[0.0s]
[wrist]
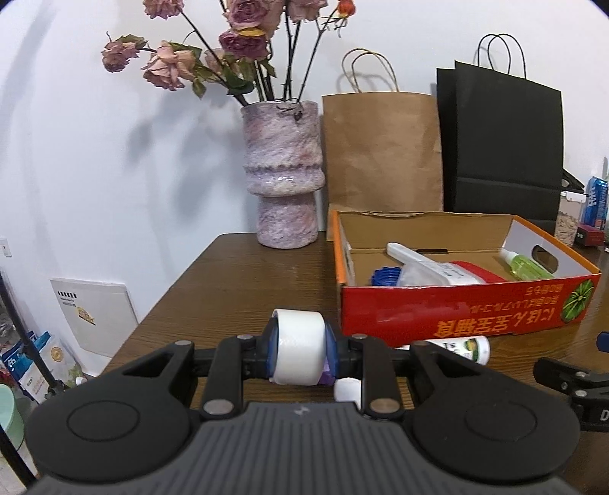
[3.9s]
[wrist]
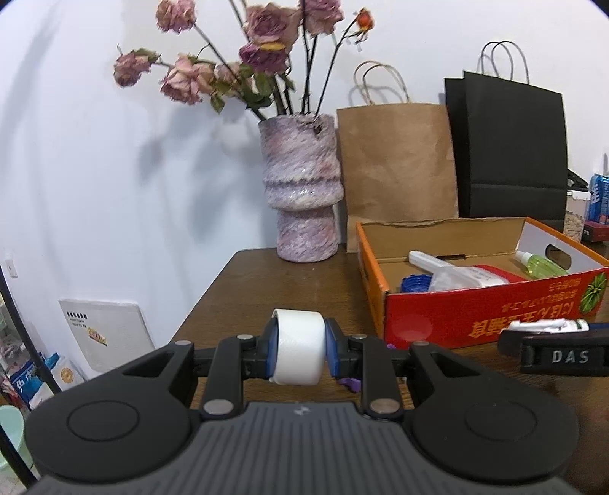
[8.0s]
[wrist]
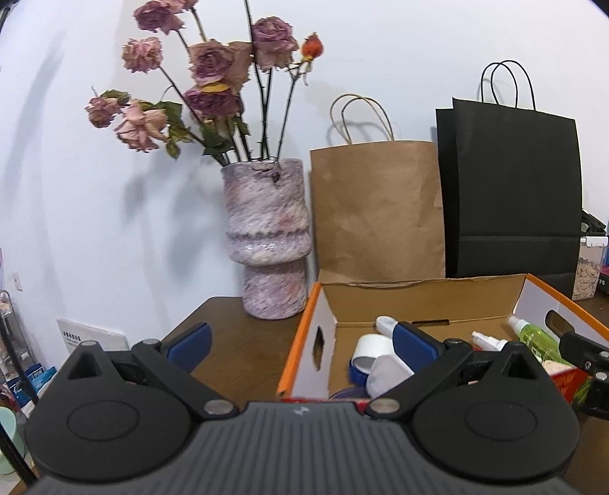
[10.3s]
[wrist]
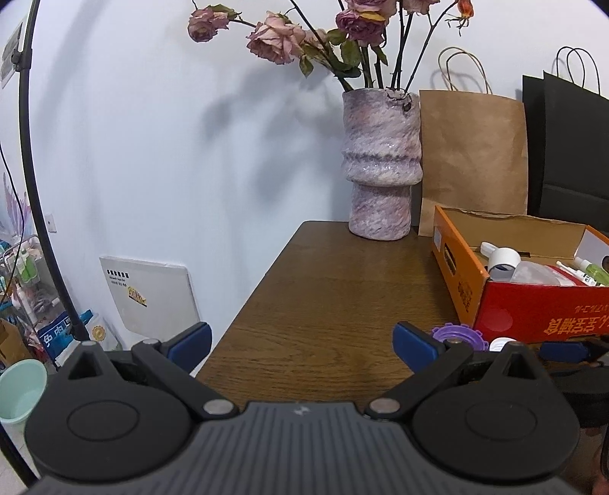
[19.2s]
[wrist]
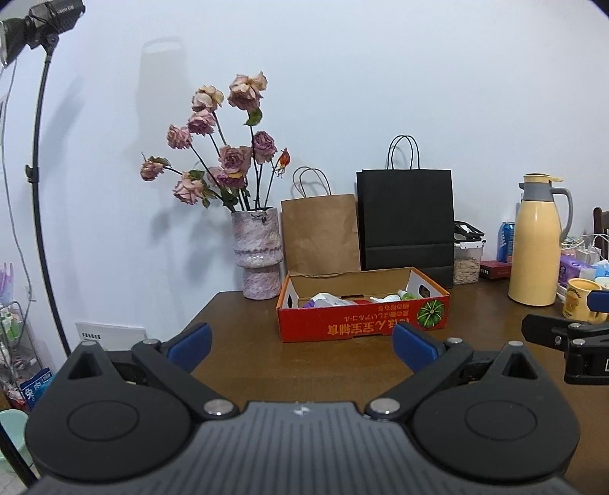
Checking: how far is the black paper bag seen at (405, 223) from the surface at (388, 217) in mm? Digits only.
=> 50
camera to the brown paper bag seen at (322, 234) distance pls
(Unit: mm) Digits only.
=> 774
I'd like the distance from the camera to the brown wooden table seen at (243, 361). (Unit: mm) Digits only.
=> 465
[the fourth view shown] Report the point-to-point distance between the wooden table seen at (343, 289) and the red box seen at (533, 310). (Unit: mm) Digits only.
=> 216
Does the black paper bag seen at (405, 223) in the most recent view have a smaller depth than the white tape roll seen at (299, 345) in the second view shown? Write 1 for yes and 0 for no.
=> 0
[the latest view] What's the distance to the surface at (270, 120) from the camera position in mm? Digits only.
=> 782
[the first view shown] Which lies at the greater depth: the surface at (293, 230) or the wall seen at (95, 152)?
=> wall seen at (95, 152)
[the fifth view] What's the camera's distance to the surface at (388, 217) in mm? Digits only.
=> 715
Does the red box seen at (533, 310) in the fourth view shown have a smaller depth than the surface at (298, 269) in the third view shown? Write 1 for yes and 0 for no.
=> 1
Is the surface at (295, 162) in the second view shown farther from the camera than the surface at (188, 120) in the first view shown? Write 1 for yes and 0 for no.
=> 0
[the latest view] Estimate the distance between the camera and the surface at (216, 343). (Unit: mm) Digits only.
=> 534
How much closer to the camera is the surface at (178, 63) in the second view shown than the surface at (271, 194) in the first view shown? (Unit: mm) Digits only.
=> 149
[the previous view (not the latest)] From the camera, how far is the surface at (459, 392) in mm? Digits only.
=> 59
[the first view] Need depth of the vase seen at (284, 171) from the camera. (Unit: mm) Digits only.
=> 419
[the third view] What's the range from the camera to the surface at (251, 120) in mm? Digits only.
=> 481
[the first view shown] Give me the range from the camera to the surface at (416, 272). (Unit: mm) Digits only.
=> 267
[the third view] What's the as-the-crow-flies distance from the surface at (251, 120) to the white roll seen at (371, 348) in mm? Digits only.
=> 439
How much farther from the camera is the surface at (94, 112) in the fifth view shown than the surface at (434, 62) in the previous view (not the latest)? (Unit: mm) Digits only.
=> 383
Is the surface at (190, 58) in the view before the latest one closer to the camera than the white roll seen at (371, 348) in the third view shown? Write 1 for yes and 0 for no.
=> 0
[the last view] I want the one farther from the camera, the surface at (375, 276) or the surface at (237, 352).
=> surface at (375, 276)
